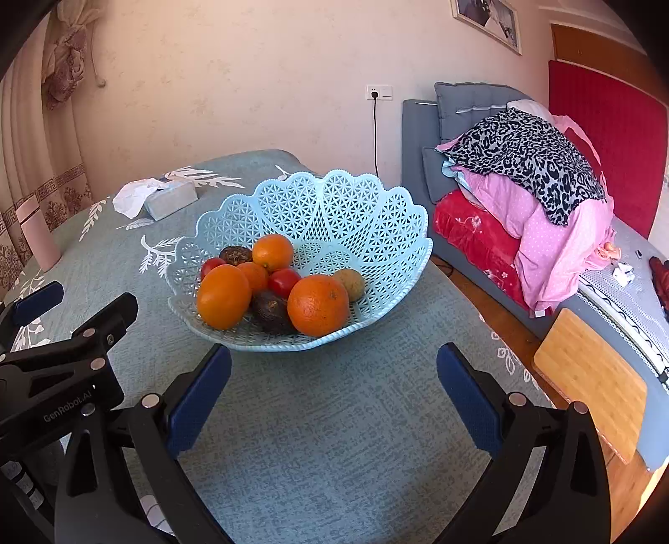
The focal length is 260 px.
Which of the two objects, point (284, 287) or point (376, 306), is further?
point (284, 287)

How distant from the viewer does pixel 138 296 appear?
227mm

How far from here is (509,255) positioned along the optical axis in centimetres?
95.3

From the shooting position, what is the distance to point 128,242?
31.7 centimetres

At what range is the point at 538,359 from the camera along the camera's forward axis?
1.731ft

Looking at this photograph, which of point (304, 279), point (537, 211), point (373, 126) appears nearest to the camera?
point (304, 279)

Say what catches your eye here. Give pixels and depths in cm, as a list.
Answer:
- desk [335,419]: 13.1 cm

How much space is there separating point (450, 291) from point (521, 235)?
1.010 meters

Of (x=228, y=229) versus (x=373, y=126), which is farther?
(x=373, y=126)

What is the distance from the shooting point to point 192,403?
69 millimetres

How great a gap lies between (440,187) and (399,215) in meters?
1.287

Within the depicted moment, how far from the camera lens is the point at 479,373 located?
0.249 feet

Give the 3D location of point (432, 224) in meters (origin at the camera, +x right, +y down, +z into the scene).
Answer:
(0.589, -0.292, 1.407)

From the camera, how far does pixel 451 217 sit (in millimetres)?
1232

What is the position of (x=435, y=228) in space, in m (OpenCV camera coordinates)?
(0.579, -0.255, 1.341)

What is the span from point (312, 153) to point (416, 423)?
131.1 centimetres

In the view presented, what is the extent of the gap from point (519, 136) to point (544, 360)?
3.607 ft

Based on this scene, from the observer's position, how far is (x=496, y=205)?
1002mm
